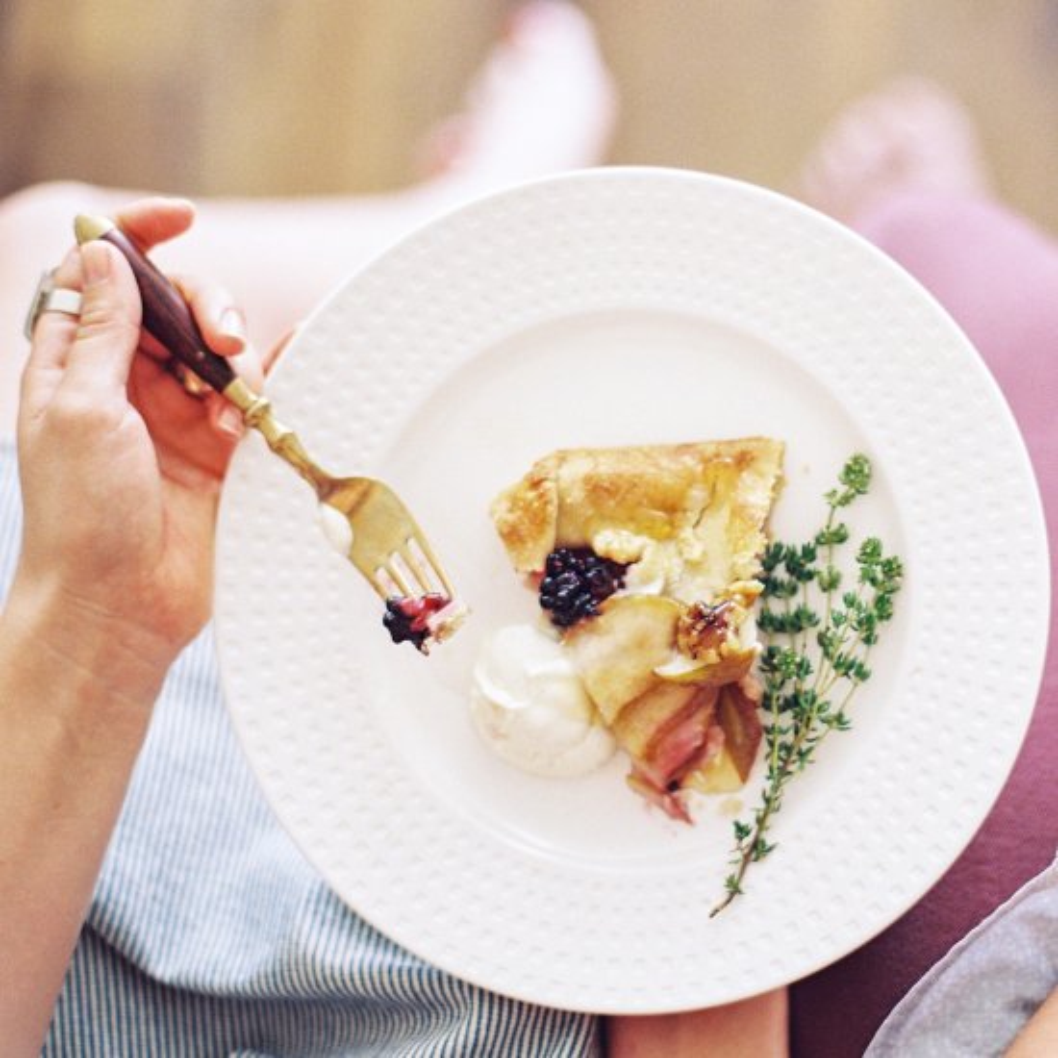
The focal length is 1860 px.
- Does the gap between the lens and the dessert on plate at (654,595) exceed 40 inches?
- no
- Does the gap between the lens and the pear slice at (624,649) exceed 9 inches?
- yes
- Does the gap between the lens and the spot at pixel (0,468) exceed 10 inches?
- yes
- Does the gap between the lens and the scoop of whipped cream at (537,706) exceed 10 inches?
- yes
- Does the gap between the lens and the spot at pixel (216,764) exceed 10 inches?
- yes
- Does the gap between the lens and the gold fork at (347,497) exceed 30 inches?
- no
